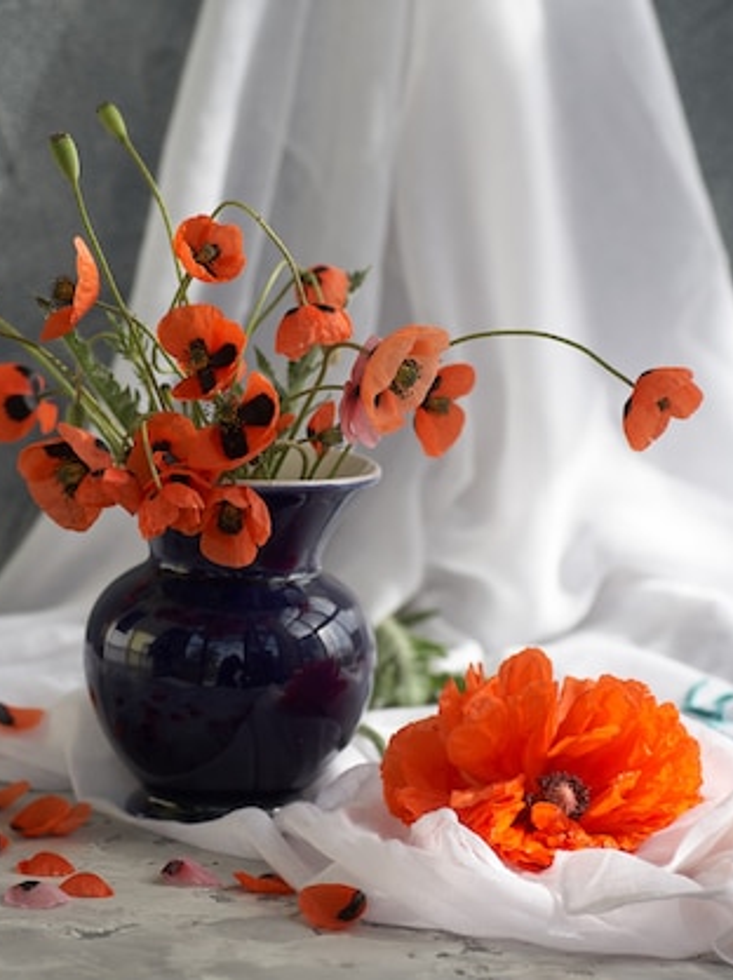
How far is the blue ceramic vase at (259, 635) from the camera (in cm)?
127.5
